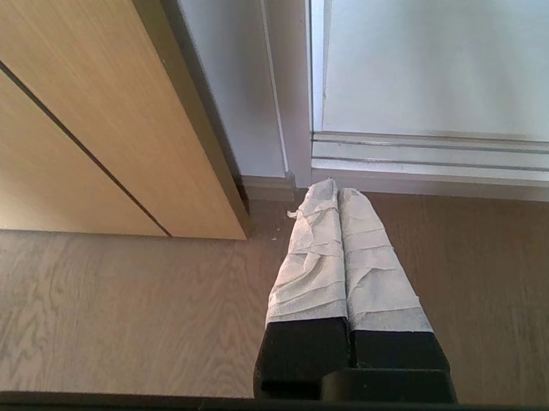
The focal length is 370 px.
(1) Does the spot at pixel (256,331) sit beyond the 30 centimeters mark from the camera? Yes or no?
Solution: yes
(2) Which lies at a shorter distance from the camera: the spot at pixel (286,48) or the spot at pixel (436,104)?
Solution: the spot at pixel (286,48)
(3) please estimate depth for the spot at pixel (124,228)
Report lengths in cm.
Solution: approx. 71.4 centimeters
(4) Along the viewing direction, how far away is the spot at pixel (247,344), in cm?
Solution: approx. 65.9 centimeters
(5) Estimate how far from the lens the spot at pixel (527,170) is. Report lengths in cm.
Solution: approx. 69.8 centimeters
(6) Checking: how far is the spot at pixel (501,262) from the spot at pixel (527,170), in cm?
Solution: approx. 18.9 centimeters
